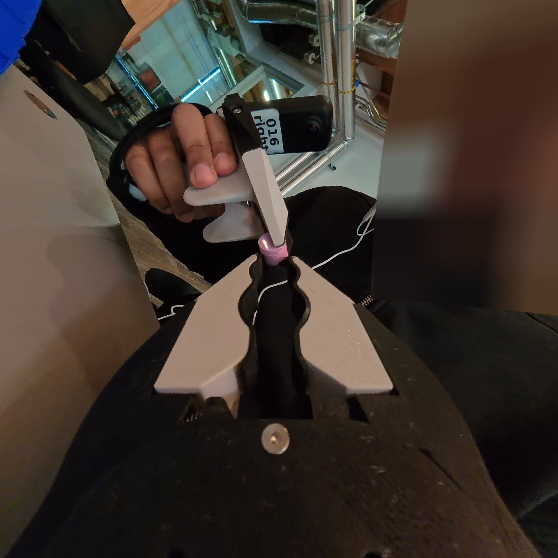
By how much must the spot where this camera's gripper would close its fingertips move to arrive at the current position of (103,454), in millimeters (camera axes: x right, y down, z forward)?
(-38, 52, -102)

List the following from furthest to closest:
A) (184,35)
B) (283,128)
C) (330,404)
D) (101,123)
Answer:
(184,35)
(101,123)
(283,128)
(330,404)

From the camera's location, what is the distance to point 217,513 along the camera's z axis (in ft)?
0.133

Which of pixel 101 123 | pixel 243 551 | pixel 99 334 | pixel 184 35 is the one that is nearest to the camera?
pixel 243 551

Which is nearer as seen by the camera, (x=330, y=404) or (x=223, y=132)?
(x=330, y=404)

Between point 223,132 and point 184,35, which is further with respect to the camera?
point 184,35

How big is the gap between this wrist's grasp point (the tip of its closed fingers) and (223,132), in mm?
97

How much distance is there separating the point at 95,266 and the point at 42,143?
0.172m

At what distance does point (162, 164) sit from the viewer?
172 millimetres

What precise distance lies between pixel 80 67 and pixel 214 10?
430.9 centimetres

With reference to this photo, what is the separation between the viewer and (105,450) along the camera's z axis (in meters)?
0.052

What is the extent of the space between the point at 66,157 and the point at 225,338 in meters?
0.334

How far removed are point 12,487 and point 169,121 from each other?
8.54 inches

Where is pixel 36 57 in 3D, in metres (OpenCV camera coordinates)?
(-1.245, -1.134, 1.201)

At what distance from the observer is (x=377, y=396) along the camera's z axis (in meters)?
0.063

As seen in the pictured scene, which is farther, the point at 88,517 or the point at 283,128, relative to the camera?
the point at 283,128

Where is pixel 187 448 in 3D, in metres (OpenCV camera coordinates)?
(-0.019, 0.035, 0.049)

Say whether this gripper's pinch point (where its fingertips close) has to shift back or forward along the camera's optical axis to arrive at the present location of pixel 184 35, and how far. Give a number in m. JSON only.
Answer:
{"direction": "forward", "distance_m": 4.465}

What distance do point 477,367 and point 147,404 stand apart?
0.802 feet

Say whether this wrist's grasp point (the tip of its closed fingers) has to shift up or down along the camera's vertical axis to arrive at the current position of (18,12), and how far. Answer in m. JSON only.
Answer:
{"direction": "up", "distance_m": 0.162}

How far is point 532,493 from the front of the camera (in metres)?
0.154

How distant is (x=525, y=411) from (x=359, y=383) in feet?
0.693

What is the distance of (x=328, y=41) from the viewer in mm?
2212

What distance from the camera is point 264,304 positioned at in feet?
0.809

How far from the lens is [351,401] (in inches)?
2.46

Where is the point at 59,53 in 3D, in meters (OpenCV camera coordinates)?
(-1.263, -1.302, 1.349)

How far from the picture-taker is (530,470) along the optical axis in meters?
0.160
